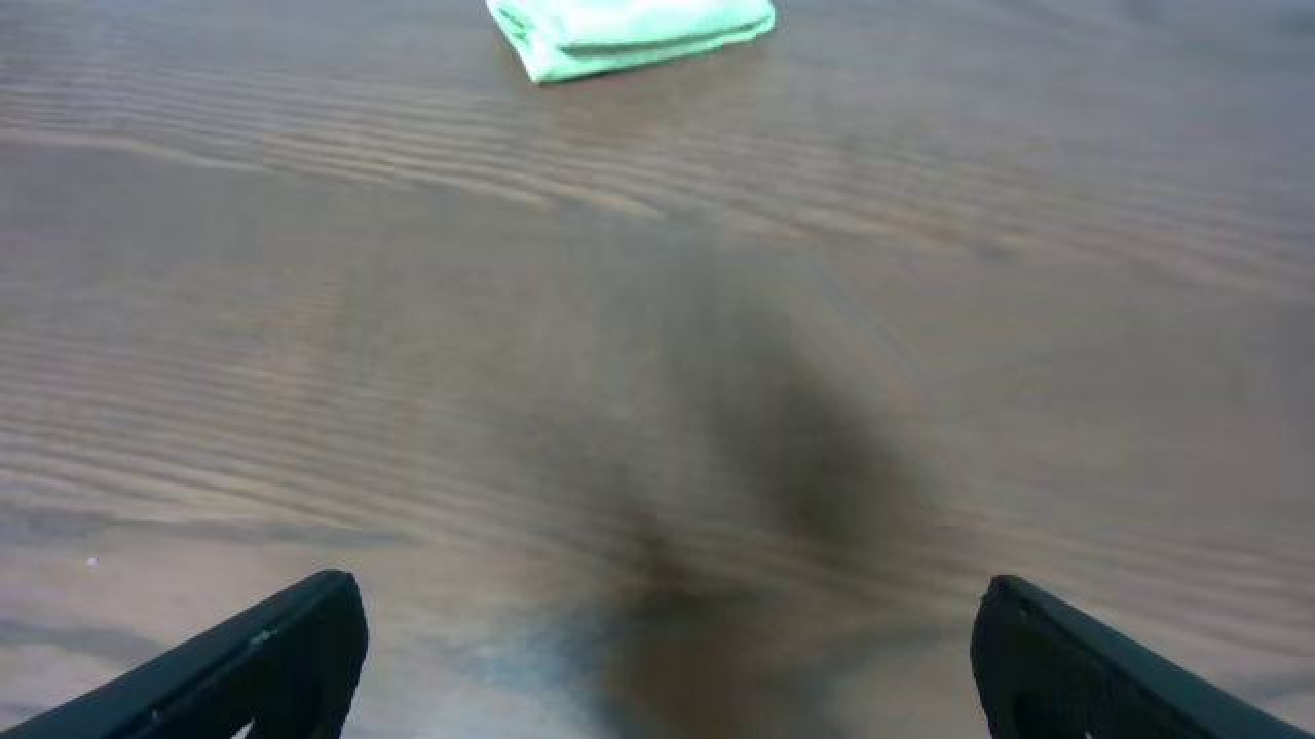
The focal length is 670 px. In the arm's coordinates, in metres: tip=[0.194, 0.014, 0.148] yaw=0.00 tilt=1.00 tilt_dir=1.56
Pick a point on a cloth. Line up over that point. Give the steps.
Cloth: pixel (578, 37)
Where the gripper would land: (645, 704)
Gap right in the image ≈ -0.047 m
Gap up in the image ≈ 0.333 m
Image right, in the arm's axes = (cos(yaw), sin(yaw)) = (cos(0.00), sin(0.00)) = (1.000, 0.000)
Image up, in the arm's axes = (-sin(yaw), cos(yaw)) = (0.000, 1.000)
Move = gap right * image right + gap up * image up = -0.047 * (1.000, 0.000) + 0.333 * (0.000, 1.000) = (-0.047, 0.333) m
Target = tip + move = (0.194, 0.014) + (-0.047, 0.333) = (0.147, 0.347) m
Distance to move = sqrt((-0.047)^2 + 0.333^2) = 0.336 m
Lined up before the move (within 0.02 m)? 0.336 >= 0.02, so no
